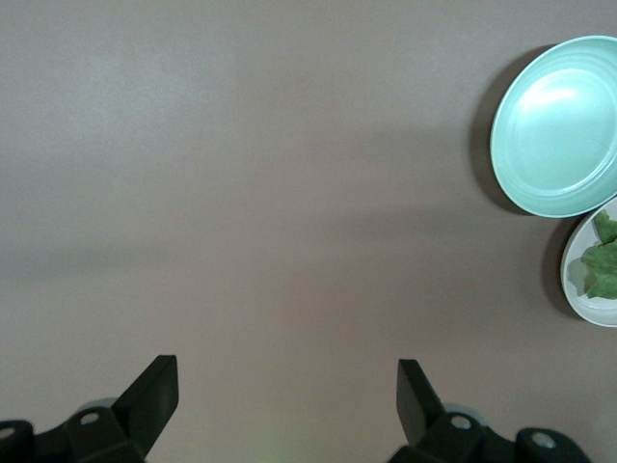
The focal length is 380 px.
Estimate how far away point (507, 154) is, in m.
0.44
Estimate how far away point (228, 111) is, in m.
0.41
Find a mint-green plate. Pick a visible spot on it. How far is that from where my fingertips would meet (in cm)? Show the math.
Where the fingertips would meet: pixel (288, 377), depth: about 16.4 cm
Mint-green plate: pixel (553, 135), depth: about 43.9 cm
Forward = object depth - fingertip depth = 43.9 - 16.4 = 27.5 cm
Right of the fingertips: about 29.8 cm
Down from the fingertips: about -18.1 cm
Total distance = sqrt(forward^2 + right^2 + down^2) = sqrt(27.5^2 + 29.8^2 + (-18.1)^2) = 44.4 cm
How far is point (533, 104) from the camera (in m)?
0.43
